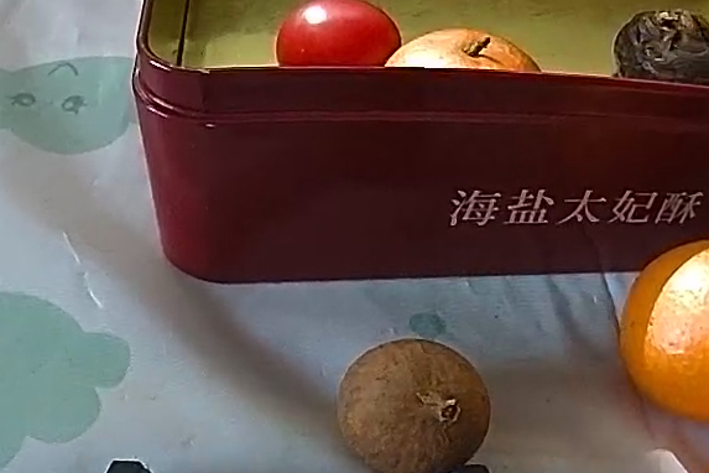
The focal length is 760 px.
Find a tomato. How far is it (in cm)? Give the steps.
Location: (328, 29)
Edge pixels: (277, 31), (399, 31)
Size in the image = 399 - 277 = 122 px
Physical size ≈ 3.0 cm
Distance from the camera = focal length · physical size / size in the image = 760 · 3.0 / 122 = 18.7 cm
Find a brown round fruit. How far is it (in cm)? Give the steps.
Location: (411, 398)
Edge pixels: (348, 445), (478, 373)
Size in the image = √((478 - 348)² + (445 - 373)²) = 149 px
Physical size ≈ 2.5 cm
Distance from the camera = focal length · physical size / size in the image = 760 · 2.5 / 149 = 12.8 cm
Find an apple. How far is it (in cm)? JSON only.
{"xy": [459, 46], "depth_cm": 16.0}
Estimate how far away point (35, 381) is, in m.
0.14
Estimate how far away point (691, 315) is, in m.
0.12
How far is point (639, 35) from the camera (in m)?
0.19
